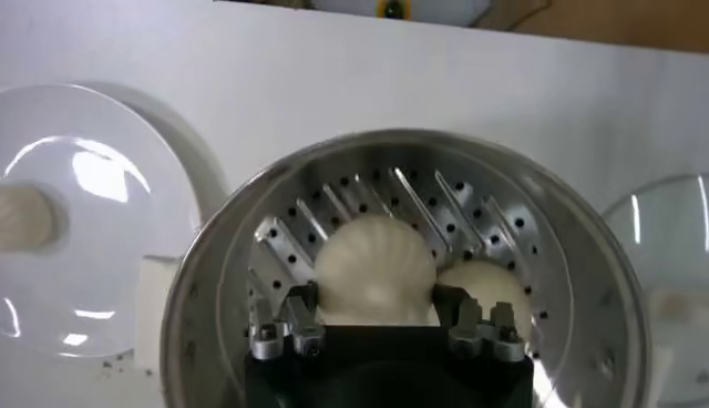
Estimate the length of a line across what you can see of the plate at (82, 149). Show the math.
Physical size: about 30.9 cm
Opposite edges: (100, 93), (100, 355)
Size in pixels = 355 - 93 = 262 px
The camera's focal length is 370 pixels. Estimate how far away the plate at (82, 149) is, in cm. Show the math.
Distance = focal length * physical size / size in pixels = 370 * 30.9 / 262 = 43.6 cm
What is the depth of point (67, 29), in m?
0.41
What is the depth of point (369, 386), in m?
0.13
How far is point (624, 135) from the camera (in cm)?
41.5
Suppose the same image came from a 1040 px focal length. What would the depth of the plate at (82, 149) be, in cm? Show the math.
Distance = focal length * physical size / size in pixels = 1040 * 30.9 / 262 = 122.7 cm
